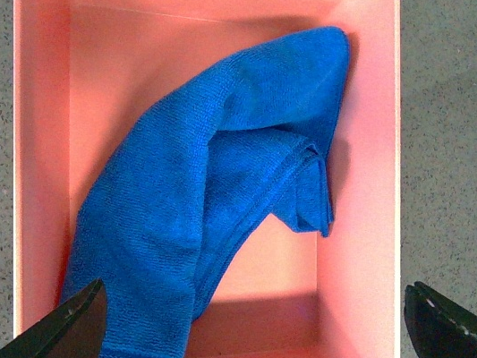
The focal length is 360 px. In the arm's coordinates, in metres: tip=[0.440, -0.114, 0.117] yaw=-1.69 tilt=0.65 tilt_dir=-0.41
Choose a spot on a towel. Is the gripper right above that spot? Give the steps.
Towel: pixel (229, 152)
Where the gripper would land: (177, 259)
Gap right in the image ~ 0.035 m
Gap up in the image ~ 0.083 m
Image right, in the arm's axes = (cos(yaw), sin(yaw)) = (cos(-1.69), sin(-1.69)) = (-0.119, -0.993)
Image up, in the arm's axes = (-sin(yaw), cos(yaw)) = (0.993, -0.119)
Move = gap right * image right + gap up * image up = 0.035 * (-0.119, -0.993) + 0.083 * (0.993, -0.119) = (0.078, -0.045) m
Goal = tip + move = (0.440, -0.114) + (0.078, -0.045) = (0.518, -0.159) m
Length of the move = sqrt(0.078**2 + (-0.045)**2) = 0.090 m
Lined up (within 0.02 m)? 0.090 >= 0.02, so no
